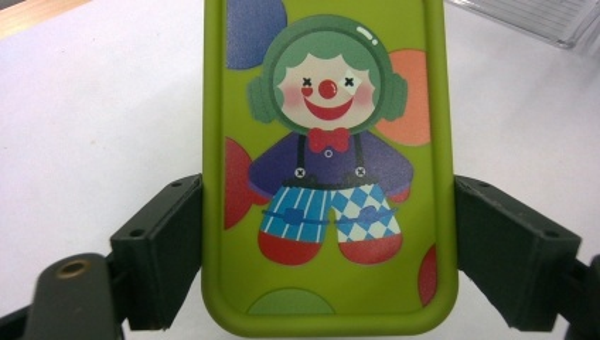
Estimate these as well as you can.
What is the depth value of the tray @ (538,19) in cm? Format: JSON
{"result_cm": 27.0}
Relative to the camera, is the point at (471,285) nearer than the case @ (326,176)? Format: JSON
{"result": false}
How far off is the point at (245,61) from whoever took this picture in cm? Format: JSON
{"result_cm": 8.6}
